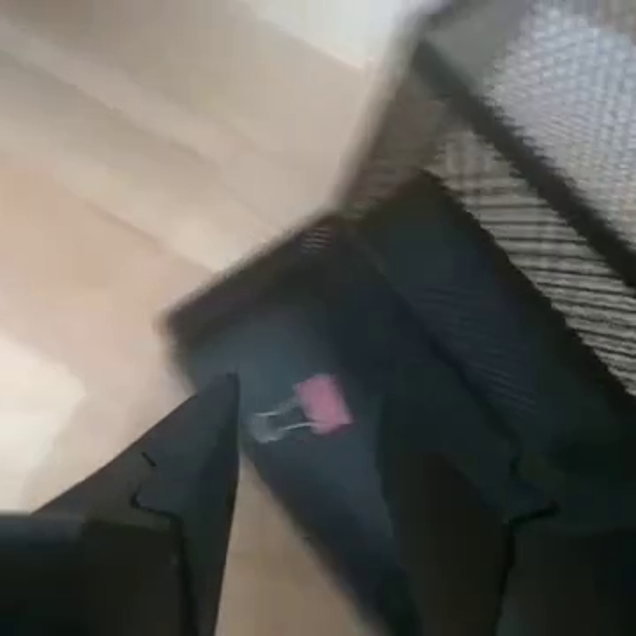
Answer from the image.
Looking down the gripper's axis, the fingertips are behind the small pink binder clip at x=304, y=410 by 0.049 metres.
